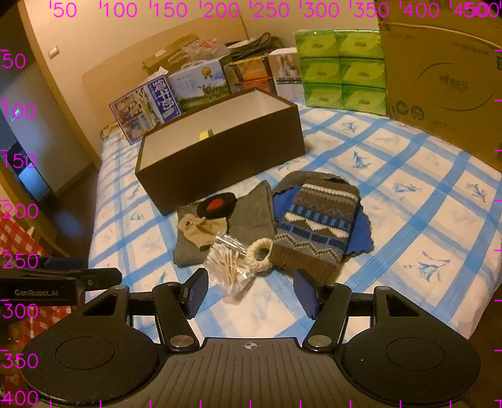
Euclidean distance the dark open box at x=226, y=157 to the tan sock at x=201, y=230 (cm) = 15.4
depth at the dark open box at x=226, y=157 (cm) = 44.2
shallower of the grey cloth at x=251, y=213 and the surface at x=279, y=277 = surface at x=279, y=277
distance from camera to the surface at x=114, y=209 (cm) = 56.9
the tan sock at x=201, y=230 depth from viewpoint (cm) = 38.2
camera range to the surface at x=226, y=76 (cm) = 84.8
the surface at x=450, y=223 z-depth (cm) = 27.1
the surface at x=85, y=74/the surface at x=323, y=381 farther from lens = surface at x=85, y=74
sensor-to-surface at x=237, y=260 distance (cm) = 32.7
